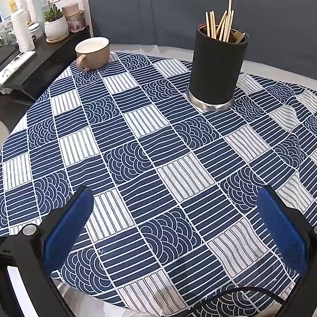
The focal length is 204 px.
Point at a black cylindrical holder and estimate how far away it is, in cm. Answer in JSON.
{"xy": [217, 69], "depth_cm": 37.6}
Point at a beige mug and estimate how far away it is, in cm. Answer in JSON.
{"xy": [92, 53], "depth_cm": 47.9}
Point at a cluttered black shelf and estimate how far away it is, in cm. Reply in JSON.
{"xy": [40, 63], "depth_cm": 45.5}
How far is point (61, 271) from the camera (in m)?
0.214
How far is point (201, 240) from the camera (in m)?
0.267
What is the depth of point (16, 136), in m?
0.367
